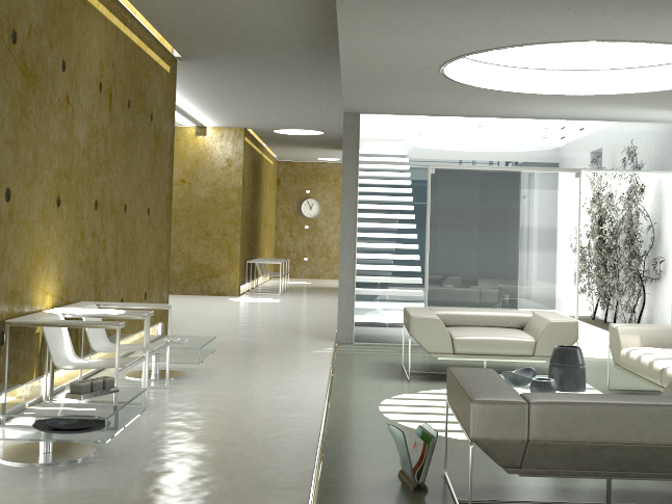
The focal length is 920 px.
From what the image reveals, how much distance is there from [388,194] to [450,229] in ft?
2.73

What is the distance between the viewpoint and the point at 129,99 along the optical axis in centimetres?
880

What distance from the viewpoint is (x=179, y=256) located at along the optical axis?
1801 cm

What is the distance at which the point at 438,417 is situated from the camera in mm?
6523

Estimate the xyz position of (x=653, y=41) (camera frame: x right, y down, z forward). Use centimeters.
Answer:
(225, -150, 644)

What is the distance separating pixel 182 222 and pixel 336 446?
12.9m

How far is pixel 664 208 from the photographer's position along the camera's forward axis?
11.1 metres

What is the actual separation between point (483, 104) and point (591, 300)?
594 centimetres

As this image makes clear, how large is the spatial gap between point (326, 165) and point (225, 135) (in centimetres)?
813

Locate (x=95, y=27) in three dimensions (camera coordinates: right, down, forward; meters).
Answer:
(-1.98, -1.85, 7.56)

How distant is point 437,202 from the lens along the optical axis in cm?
1074

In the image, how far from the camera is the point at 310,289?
828 inches

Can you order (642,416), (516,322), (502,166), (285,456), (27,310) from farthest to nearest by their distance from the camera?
(502,166) > (516,322) > (27,310) > (285,456) > (642,416)

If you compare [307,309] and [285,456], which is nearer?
[285,456]

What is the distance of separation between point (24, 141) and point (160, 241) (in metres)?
4.48

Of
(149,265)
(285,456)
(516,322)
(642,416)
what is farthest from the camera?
(149,265)

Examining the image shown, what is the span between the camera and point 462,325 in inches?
347

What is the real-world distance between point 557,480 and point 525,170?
6.27 meters

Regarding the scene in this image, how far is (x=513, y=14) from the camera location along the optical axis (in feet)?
19.0

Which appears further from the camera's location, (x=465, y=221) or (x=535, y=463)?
(x=465, y=221)

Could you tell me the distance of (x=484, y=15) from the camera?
5.85m

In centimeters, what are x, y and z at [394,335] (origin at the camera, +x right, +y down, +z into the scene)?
(69, 97, 1082)

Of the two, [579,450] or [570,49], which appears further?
[570,49]
